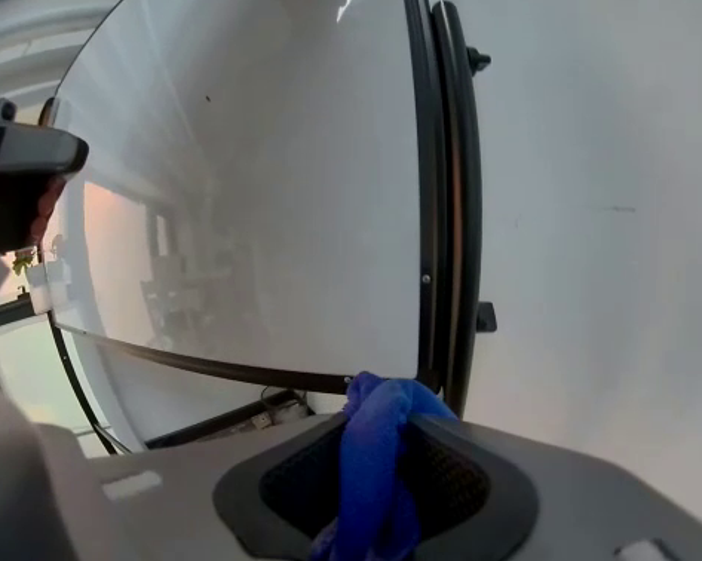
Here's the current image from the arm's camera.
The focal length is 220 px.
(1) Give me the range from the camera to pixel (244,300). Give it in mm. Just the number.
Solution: 196
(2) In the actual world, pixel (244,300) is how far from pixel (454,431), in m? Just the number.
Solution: 0.190
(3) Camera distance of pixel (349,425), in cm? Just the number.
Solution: 9.0
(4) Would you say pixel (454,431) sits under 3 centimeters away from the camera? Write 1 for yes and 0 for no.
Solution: 0
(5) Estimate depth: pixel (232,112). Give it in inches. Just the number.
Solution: 6.8
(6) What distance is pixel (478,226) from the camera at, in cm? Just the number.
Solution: 12.8
